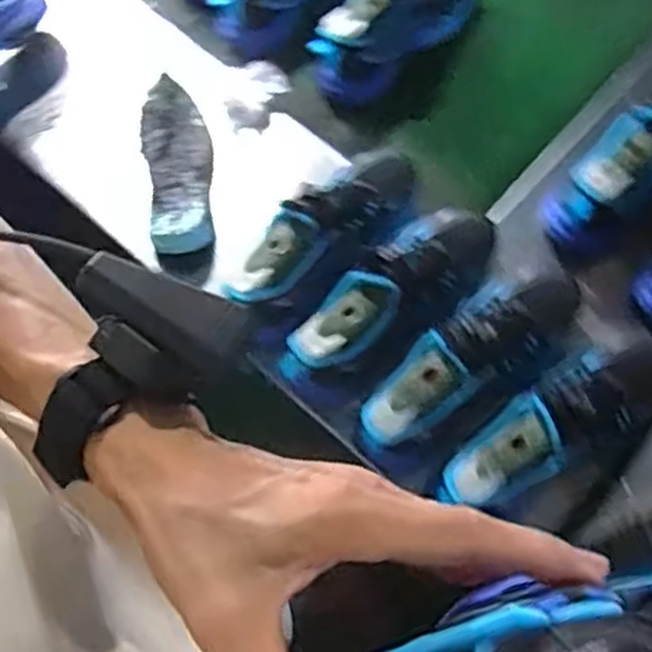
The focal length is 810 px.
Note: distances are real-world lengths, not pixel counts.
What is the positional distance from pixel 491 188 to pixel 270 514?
2.323ft

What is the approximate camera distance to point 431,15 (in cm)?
93.3

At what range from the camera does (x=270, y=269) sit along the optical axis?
2.361 ft

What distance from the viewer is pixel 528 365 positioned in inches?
29.00

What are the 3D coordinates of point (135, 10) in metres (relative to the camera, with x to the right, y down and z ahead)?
(-0.237, -0.391, 0.971)

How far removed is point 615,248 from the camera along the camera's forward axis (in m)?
0.85

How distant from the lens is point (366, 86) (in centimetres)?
92.7

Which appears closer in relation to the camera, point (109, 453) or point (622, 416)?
point (109, 453)

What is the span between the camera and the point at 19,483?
294 mm

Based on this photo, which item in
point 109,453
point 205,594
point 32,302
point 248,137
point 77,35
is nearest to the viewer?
point 205,594

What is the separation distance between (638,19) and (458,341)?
0.56 meters

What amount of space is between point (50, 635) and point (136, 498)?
0.177 feet

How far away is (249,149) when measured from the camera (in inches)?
34.41

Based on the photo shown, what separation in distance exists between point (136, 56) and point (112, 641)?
773mm

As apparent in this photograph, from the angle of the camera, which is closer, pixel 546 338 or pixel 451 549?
pixel 451 549

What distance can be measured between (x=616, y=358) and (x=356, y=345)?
0.817ft

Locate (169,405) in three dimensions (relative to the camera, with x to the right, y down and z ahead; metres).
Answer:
(-0.066, 0.033, 0.340)

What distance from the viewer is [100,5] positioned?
976 millimetres

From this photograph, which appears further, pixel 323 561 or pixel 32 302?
pixel 32 302

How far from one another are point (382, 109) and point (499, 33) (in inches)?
7.91

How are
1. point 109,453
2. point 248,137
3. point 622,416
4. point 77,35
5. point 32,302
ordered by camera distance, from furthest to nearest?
point 77,35 → point 248,137 → point 622,416 → point 32,302 → point 109,453

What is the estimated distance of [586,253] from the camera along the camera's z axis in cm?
85.2

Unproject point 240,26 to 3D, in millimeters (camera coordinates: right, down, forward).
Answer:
(-103, -363, 954)
